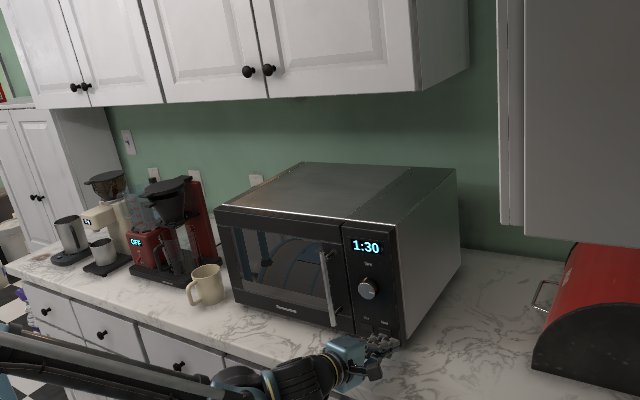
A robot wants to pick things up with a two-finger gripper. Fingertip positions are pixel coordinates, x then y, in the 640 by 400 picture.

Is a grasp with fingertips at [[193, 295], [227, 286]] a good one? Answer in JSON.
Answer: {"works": false, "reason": "misses"}

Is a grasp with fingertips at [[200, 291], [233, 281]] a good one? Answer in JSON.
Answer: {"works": false, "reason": "slips"}

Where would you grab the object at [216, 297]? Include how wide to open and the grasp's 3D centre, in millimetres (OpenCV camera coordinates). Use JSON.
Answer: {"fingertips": [[191, 288], [224, 281]], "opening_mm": 90, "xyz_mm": [-306, 233, 1324]}

